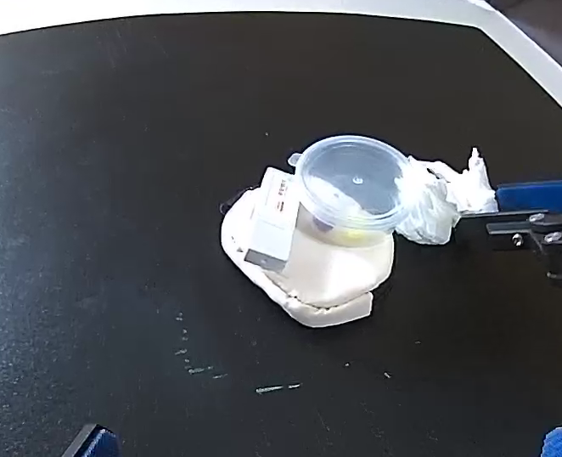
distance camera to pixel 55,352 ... 8.0 inches
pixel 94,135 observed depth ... 11.7 inches
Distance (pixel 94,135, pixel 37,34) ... 6.1 inches
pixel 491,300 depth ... 10.4 inches
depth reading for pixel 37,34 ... 14.7 inches
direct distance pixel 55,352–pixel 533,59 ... 21.4 inches
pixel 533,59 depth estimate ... 20.2 inches
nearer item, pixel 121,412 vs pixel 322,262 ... pixel 121,412
